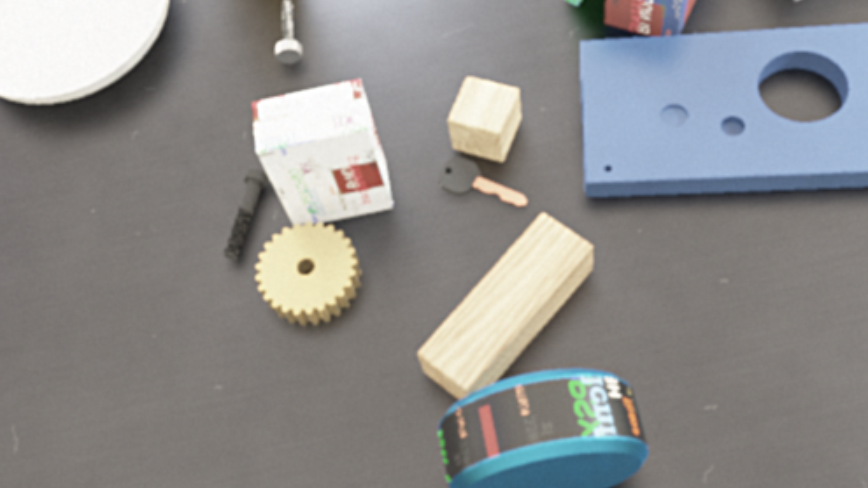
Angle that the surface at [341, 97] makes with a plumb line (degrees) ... 90
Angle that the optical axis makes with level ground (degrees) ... 62
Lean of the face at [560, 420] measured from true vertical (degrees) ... 80
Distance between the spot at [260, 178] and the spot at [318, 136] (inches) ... 3.3
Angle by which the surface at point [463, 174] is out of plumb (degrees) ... 90
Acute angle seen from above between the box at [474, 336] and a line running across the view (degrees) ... 49
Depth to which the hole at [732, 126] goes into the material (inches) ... 0.2
